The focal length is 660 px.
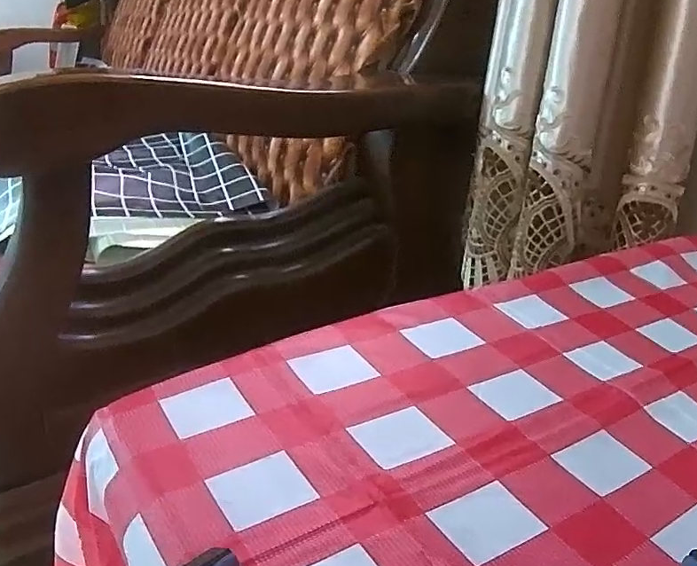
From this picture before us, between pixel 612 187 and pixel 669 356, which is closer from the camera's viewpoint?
pixel 669 356

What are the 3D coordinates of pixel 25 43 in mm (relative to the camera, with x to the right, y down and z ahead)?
(-989, -749, 1745)

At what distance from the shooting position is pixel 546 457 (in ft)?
0.823

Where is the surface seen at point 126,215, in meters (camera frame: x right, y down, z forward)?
(-0.254, -0.083, 0.727)

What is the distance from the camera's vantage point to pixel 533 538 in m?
0.211

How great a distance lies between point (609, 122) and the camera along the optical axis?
556 mm

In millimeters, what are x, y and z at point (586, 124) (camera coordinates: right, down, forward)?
(202, -145, 545)

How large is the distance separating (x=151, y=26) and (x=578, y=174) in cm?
127.3

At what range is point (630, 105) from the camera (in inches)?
21.79

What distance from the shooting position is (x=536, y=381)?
11.79 inches

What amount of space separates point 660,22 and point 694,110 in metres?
0.087

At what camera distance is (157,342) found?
1.978 ft

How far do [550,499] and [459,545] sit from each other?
44 millimetres

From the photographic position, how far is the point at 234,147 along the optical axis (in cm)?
96.9

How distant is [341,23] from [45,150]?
0.424 meters

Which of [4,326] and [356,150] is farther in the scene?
[356,150]

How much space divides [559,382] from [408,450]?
0.091 m

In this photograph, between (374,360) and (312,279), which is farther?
(312,279)

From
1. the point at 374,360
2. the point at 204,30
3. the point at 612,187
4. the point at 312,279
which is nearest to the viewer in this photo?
the point at 374,360

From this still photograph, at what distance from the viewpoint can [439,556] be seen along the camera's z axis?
20.5cm

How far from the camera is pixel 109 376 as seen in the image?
0.585 metres

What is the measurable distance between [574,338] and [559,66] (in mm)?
300

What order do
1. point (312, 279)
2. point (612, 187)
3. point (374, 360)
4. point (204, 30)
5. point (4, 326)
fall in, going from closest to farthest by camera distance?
point (374, 360) < point (4, 326) < point (612, 187) < point (312, 279) < point (204, 30)
